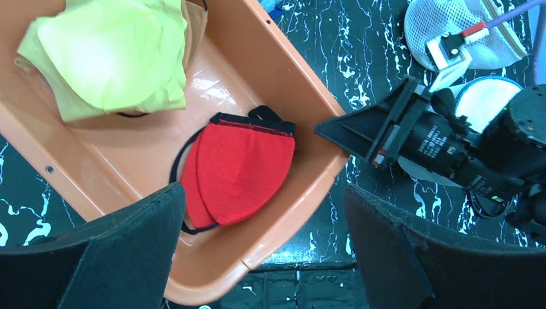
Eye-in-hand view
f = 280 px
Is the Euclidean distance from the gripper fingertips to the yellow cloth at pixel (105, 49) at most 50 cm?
Yes
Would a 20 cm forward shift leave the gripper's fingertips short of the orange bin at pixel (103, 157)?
No
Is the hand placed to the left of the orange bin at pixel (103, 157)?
No
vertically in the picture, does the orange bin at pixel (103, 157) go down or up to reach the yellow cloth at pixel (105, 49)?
Up
